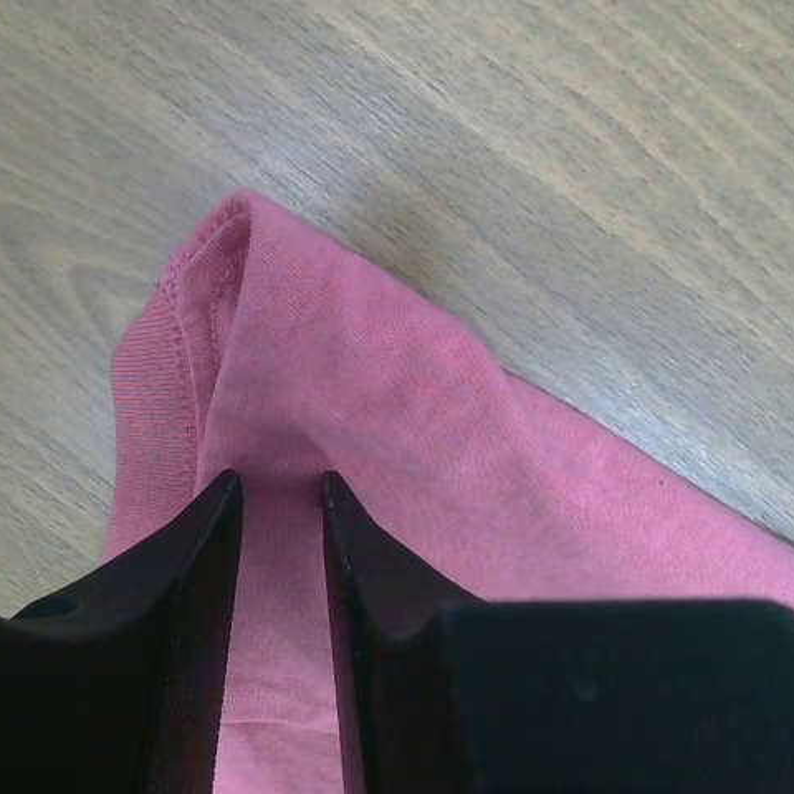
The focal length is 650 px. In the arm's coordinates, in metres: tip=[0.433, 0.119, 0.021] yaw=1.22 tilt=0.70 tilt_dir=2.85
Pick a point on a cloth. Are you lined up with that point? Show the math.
Cloth: pixel (280, 363)
Going straight down, the gripper lands at: (278, 485)
Error right in the image: about 0.001 m
Error up in the image: about 0.029 m
Image right, in the arm's axes = (cos(yaw), sin(yaw)) = (cos(1.22), sin(1.22)) = (0.344, 0.939)
Image up, in the arm's axes = (-sin(yaw), cos(yaw)) = (-0.939, 0.344)
Move = error right * image right + error up * image up = 0.001 * (0.344, 0.939) + 0.029 * (-0.939, 0.344) = (-0.027, 0.011) m
Target = tip + move = (0.433, 0.119) + (-0.027, 0.011) = (0.406, 0.130) m
Distance to move = sqrt((-0.027)^2 + 0.011^2) = 0.029 m
Lined up (within 0.02 m)? 0.029 >= 0.02, so no
